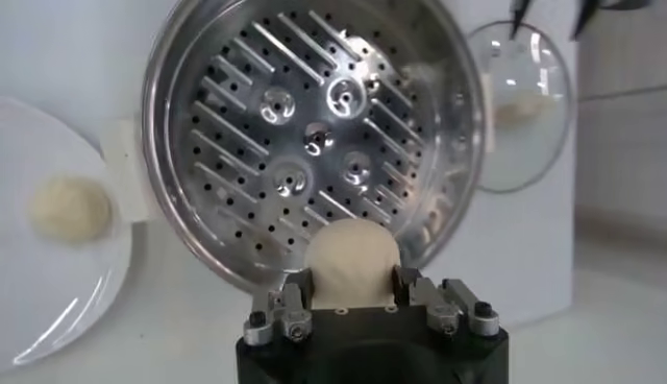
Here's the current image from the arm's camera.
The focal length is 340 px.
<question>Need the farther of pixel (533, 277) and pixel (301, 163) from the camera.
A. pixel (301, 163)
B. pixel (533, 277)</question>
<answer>B</answer>
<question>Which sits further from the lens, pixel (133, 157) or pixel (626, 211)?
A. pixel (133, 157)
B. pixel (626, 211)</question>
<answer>B</answer>
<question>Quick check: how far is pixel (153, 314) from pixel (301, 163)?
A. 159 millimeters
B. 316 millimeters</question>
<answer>B</answer>
